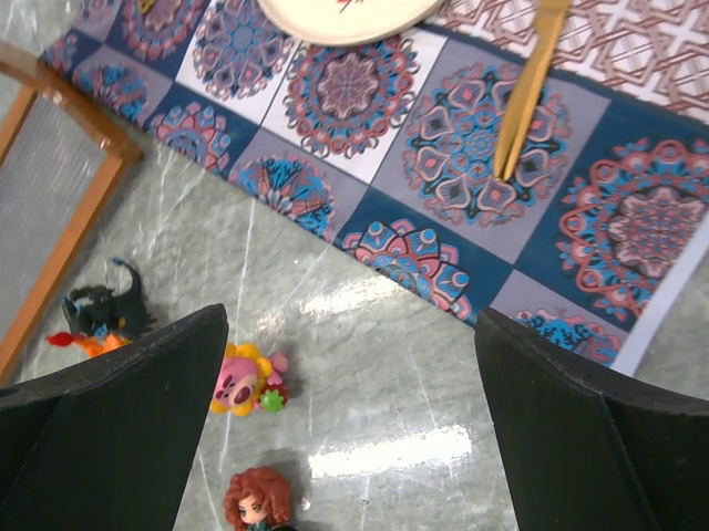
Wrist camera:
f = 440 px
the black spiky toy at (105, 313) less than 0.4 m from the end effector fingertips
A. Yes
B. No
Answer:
A
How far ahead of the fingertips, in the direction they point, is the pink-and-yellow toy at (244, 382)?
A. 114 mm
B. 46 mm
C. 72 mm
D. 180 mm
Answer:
B
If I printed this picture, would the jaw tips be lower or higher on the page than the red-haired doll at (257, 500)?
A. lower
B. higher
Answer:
B
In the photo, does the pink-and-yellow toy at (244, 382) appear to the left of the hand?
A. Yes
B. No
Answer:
A
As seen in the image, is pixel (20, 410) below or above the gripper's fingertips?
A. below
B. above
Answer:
A
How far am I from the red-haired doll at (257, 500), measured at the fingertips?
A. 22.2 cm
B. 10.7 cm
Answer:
A
